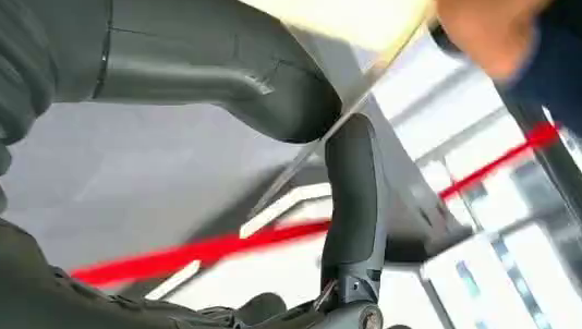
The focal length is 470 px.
Q1. Please verify whether the lens is less than 100 cm from the point at column 176, row 143. Reply YES or NO.
A1. NO

Q2. Compare the depth of the point at column 467, row 7 and the point at column 202, row 116. Which is farther?
A2. the point at column 202, row 116

Q3. What's the distance from my viewpoint to the point at column 405, row 183? (Unit: cm) Roughly is fine.
A3. 123 cm

Q4. Camera distance of the point at column 29, row 179? (Unit: cm) Roughly is fine.
A4. 200 cm

Q5. Looking at this photo, is the point at column 178, row 163 or the point at column 416, row 185 farther from where the picture was taken?
A5. the point at column 178, row 163

Q6. Straight-line distance, the point at column 176, row 143 to the point at column 202, row 116? (Unit: cm) Roughly is fine.
A6. 21 cm

